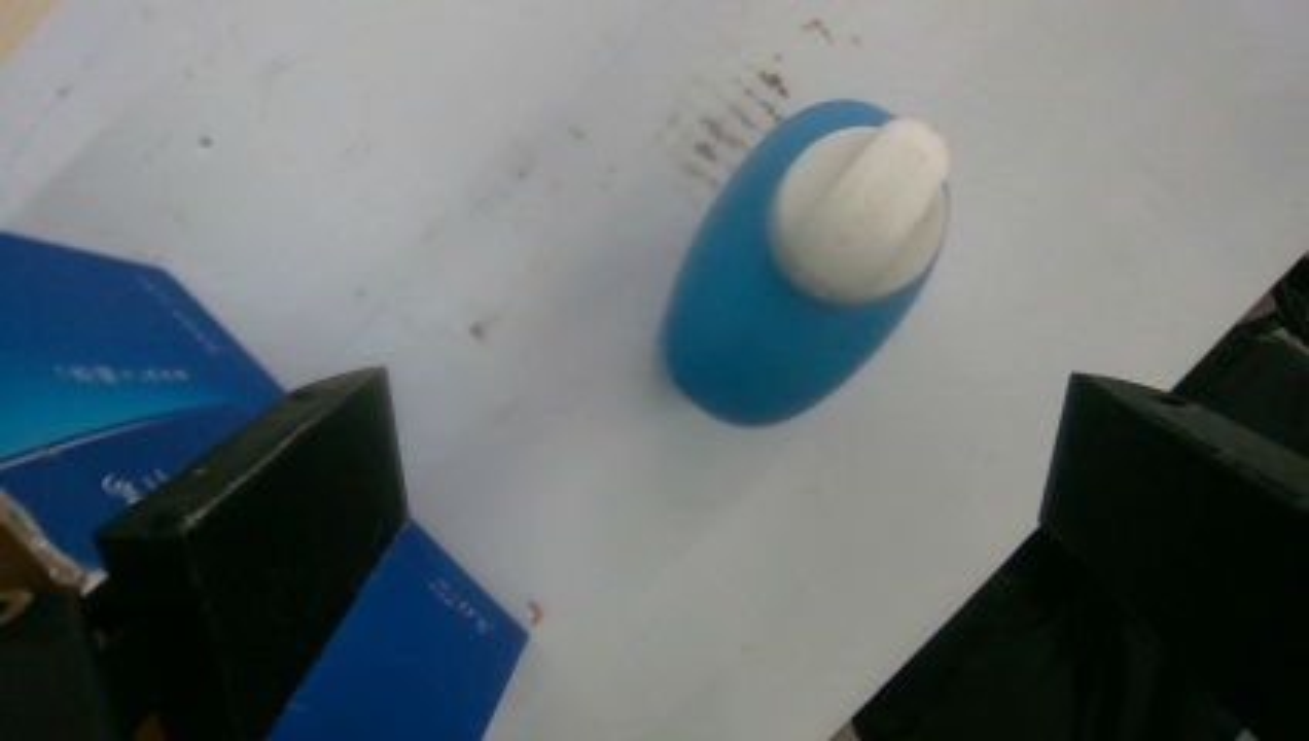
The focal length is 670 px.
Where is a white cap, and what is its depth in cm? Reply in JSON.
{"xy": [859, 192], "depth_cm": 12.2}
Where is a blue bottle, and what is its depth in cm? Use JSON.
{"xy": [810, 257], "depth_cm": 12.8}
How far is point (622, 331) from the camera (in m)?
0.315
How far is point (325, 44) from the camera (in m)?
0.311
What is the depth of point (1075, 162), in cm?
31.6
